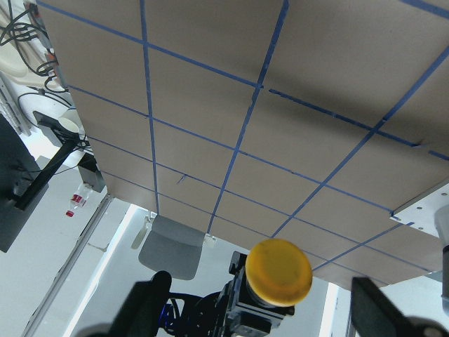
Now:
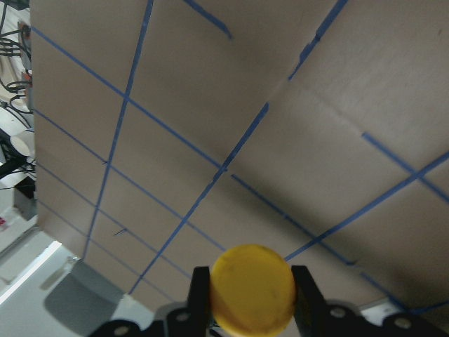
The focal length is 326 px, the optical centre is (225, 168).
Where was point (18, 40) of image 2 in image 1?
[30, 21]
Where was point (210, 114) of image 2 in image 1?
[230, 31]
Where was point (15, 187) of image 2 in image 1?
[78, 165]
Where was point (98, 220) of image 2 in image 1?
[159, 173]
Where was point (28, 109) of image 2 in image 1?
[63, 88]
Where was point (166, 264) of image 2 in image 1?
[232, 197]
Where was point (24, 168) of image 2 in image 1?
[80, 146]
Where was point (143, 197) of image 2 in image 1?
[192, 139]
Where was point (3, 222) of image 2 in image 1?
[80, 198]
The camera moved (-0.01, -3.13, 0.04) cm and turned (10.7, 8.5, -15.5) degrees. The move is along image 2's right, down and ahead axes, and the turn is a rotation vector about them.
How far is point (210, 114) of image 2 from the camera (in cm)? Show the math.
Same point in image 1: (230, 31)
Lens distortion: small
With the camera's turn undone = (230, 31) rotated by (-10.7, -8.5, 15.5) degrees = (210, 97)
Shift in y = 97 - 114 = -17 px
Pixels from centre = 97 - 168 = -71 px
Depth = (focal length * move down - pixels from centre * move ahead) / shift = (326 * (-3.13) - (-71) * 0.04) / (-17) = (-1020.38 - (-2.84)) / (-17) = -1017.54 / (-17) = 59.9 cm
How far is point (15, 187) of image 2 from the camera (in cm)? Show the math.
Same point in image 1: (78, 165)
Lens distortion: small
With the camera's turn undone = (78, 165) rotated by (-10.7, -8.5, 15.5) degrees = (13, 178)
Shift in y = 178 - 187 = -9 px, too small to triangulate
Estimated depth ≈ 123.7 cm
